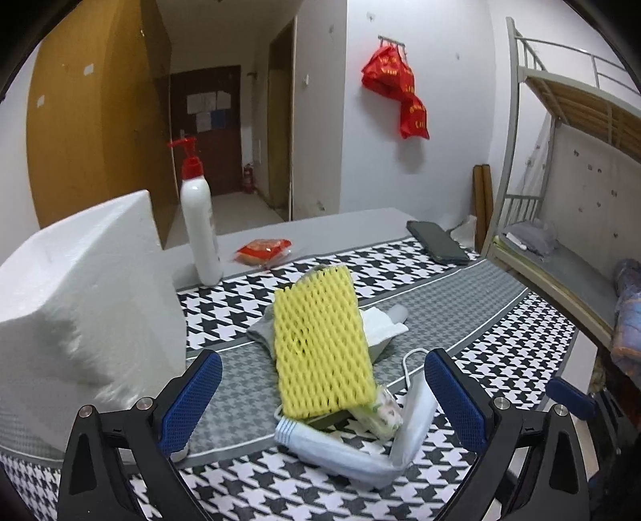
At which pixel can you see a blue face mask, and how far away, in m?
(344, 458), 0.119 m

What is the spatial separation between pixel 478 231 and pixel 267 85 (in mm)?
2645

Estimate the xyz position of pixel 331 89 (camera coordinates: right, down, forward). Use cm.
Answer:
(5.5, -108.7, 111.0)

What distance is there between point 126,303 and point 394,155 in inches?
61.70

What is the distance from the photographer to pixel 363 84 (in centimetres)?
102.1

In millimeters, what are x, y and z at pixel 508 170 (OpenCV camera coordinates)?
(972, -568, 918)

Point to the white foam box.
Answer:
(80,305)

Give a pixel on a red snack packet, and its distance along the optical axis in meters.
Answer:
(263, 251), 0.360 meters

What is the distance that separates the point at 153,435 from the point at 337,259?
1.168 feet

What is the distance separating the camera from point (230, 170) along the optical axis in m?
3.281

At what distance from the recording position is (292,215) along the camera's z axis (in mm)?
2187

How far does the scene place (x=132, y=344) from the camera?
0.367ft

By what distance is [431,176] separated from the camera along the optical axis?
156.6 centimetres

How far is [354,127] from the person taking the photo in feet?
3.792

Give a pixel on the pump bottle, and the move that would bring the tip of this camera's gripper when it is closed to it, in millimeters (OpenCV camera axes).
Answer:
(198,229), offset (-151, -96, 142)

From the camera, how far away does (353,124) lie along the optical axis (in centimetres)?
114.6

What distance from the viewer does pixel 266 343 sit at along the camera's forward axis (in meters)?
0.226

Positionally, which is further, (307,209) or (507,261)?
(307,209)

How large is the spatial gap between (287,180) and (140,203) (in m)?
2.738

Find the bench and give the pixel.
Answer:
(461, 317)

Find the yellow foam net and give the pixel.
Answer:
[321, 345]

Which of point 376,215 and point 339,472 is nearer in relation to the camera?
point 339,472

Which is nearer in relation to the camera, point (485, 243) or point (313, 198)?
point (485, 243)
